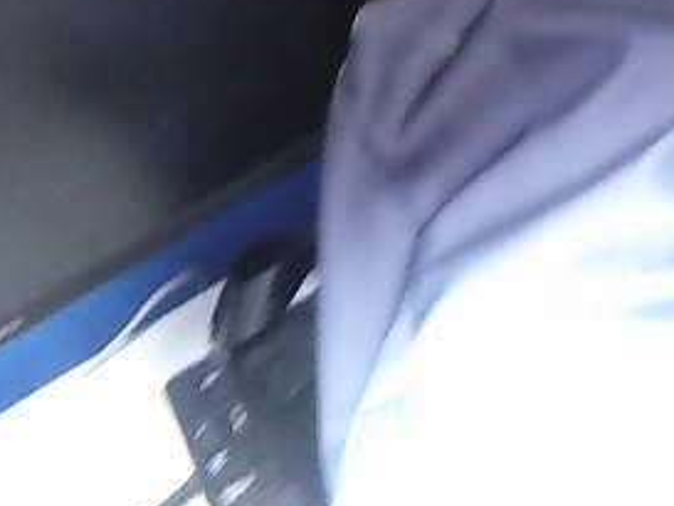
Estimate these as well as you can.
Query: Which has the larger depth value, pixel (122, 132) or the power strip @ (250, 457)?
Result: The power strip @ (250, 457)
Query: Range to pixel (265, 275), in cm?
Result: Roughly 58.9 cm
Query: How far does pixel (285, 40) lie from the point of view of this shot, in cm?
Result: Roughly 48.7 cm
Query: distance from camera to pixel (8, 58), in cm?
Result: Roughly 44.7 cm
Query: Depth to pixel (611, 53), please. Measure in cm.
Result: Roughly 41.2 cm
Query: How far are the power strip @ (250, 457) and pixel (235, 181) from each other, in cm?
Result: Roughly 14.3 cm
